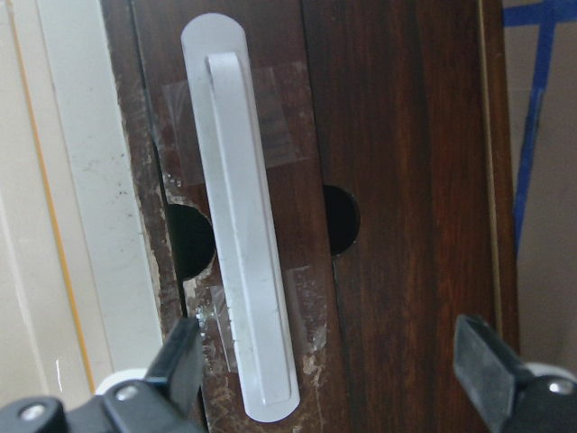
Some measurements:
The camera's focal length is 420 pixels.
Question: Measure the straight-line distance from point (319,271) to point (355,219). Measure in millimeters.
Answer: approx. 34 mm

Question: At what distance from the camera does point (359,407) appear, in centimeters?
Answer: approx. 24.2 cm

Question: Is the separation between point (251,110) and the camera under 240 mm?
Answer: yes

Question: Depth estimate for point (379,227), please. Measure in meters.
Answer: approx. 0.231 m

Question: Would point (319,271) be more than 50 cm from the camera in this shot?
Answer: no

